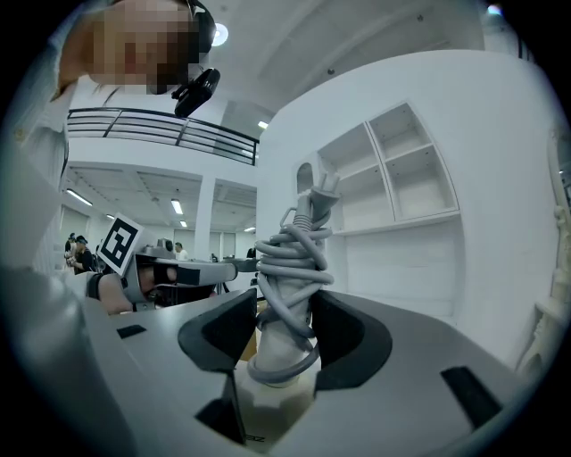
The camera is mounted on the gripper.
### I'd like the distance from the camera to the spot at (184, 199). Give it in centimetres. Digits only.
304

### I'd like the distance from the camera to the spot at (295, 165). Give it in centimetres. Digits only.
109

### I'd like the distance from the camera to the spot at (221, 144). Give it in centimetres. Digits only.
232

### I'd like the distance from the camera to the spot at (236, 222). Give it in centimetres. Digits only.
415

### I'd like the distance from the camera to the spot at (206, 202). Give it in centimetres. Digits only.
186

